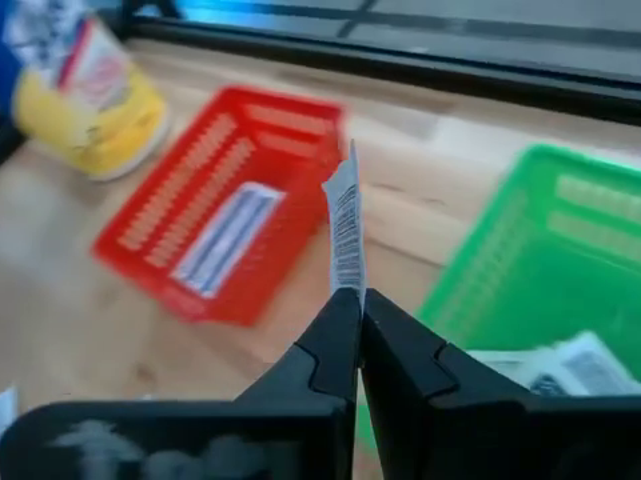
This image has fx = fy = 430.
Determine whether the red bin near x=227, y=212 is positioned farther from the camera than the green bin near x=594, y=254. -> yes
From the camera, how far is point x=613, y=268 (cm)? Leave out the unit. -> 21.0
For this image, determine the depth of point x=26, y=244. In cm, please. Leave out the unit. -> 40.0
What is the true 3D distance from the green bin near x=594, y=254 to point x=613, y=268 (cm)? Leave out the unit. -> 1.1
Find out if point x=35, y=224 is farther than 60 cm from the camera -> no
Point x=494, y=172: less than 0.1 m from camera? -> no
